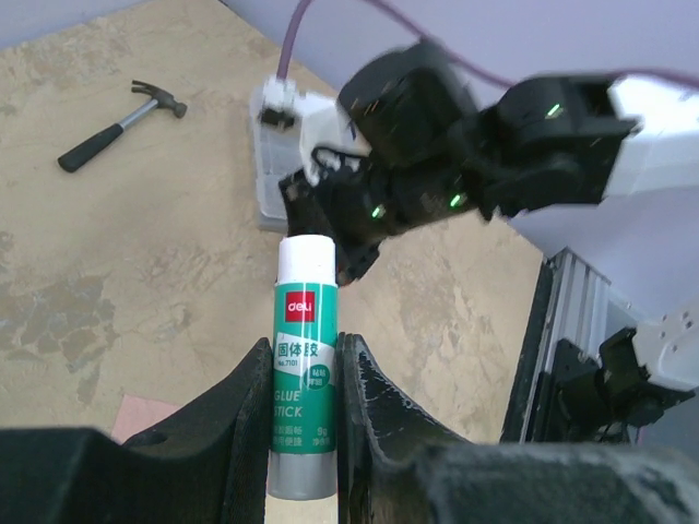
Camera distance of the green-and-white glue stick at (306, 311)?
a) 3.4 centimeters
b) 5.4 centimeters
c) 8.4 centimeters
d) 13.2 centimeters
Answer: d)
whats closer to the camera the spot at pixel (169, 161) or the spot at pixel (449, 67)
a) the spot at pixel (169, 161)
b) the spot at pixel (449, 67)
Answer: b)
How far into the scene is the spot at pixel (553, 165), counting from the camera?
a) 19.4 centimeters
b) 27.4 centimeters
Answer: b)
How far back from the lens is the spot at pixel (402, 35)?
a) 69.8 centimeters
b) 218.4 centimeters
c) 149.3 centimeters
d) 102.1 centimeters
Answer: a)
Estimate the true distance between the green-and-white glue stick at (306, 311) and the spot at pixel (402, 35).
a) 126.5 centimeters
b) 67.1 centimeters
Answer: b)
need distance the spot at pixel (449, 67) to the spot at pixel (315, 369)
a) 21.6 centimeters
b) 6.9 centimeters
c) 12.2 centimeters
d) 38.2 centimeters
Answer: a)
